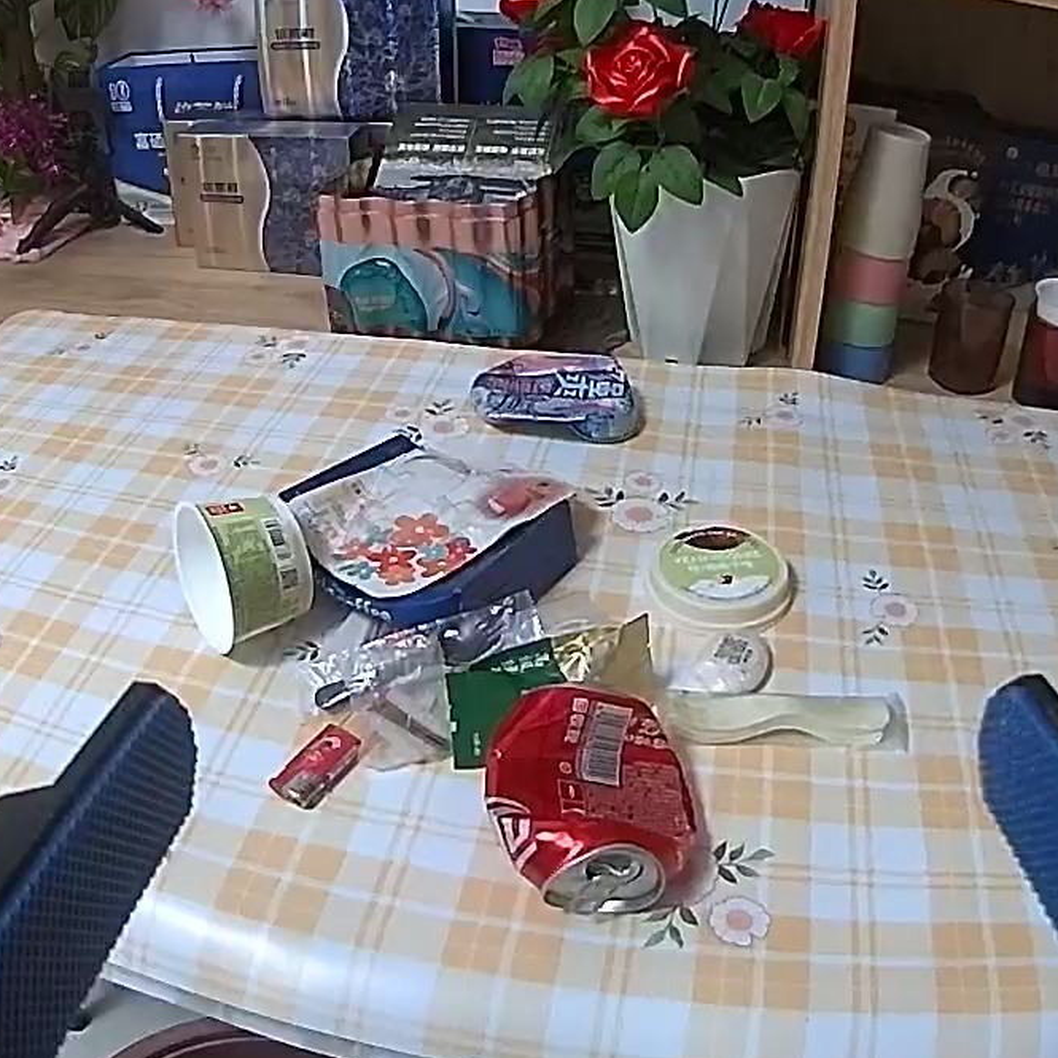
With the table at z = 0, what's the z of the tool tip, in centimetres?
approx. 28.7 centimetres
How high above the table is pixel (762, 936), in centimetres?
approx. 0.0 centimetres
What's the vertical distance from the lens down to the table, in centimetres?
approx. 38.4 centimetres
